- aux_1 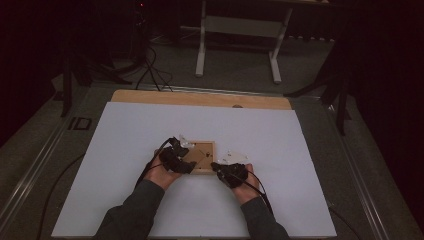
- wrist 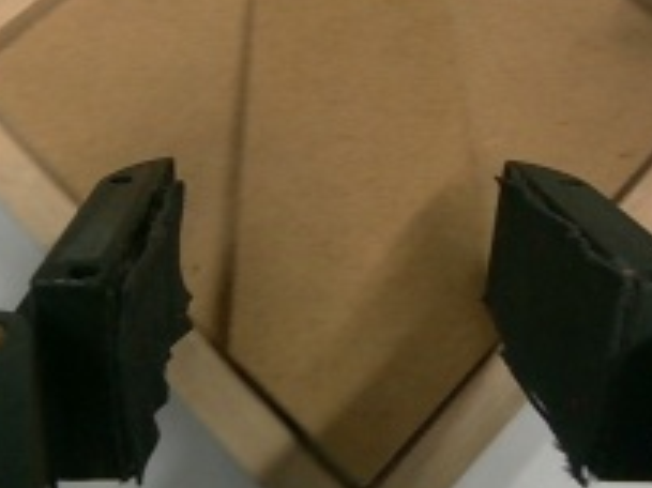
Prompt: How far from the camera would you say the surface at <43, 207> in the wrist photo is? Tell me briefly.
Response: 11.6 centimeters.

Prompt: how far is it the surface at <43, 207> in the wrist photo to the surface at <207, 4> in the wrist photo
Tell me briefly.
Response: It's about 5.0 centimeters.

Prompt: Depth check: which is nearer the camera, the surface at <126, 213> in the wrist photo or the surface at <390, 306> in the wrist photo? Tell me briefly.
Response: The surface at <126, 213> in the wrist photo, it seems.

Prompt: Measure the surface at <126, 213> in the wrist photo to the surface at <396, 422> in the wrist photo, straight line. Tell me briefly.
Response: 5.3 centimeters

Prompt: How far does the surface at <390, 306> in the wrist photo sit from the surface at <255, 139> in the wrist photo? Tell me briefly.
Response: approx 3.6 centimeters

